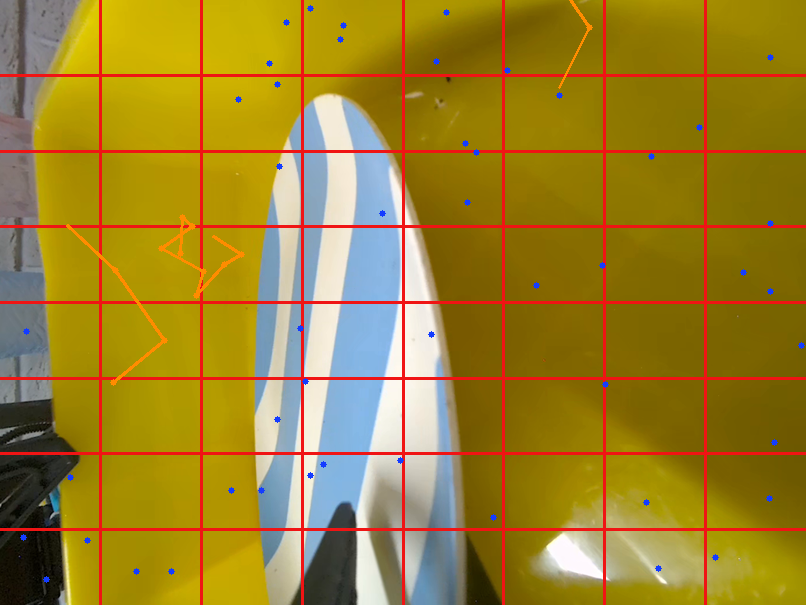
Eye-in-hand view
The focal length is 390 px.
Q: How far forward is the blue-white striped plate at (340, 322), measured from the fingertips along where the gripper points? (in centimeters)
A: 4cm
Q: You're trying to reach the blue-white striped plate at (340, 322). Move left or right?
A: left
